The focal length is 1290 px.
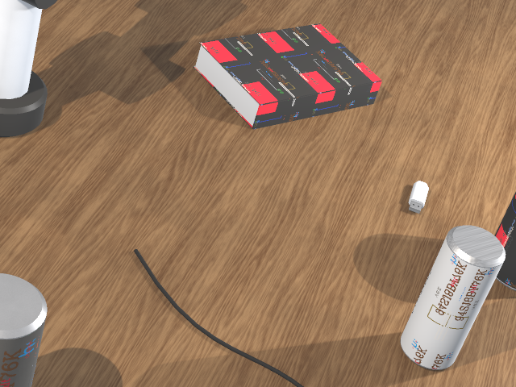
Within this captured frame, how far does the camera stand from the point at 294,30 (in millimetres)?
1507

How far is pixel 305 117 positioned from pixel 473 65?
0.300m

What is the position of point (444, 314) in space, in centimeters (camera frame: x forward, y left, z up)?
(111.5, -16.2, -10.4)

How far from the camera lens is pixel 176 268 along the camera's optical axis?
3.866ft

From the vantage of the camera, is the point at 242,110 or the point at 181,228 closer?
the point at 181,228

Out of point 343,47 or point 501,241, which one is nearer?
point 501,241

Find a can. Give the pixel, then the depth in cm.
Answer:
(452,297), 110.3 cm

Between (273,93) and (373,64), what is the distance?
0.215 metres

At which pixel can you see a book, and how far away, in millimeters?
(286, 75), 1424 millimeters

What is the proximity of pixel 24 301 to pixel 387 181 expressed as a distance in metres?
0.550

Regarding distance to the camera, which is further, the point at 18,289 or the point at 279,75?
the point at 279,75

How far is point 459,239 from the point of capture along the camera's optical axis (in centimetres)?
109.5

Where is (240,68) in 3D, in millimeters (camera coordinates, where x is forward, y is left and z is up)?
(1412, 19, 138)

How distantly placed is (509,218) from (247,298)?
0.279 m

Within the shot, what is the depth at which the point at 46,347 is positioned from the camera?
106.2cm

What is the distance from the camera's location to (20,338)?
902mm

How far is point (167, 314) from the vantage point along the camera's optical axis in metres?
1.129

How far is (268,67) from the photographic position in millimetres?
1427

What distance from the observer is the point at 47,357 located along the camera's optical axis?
3.456 feet
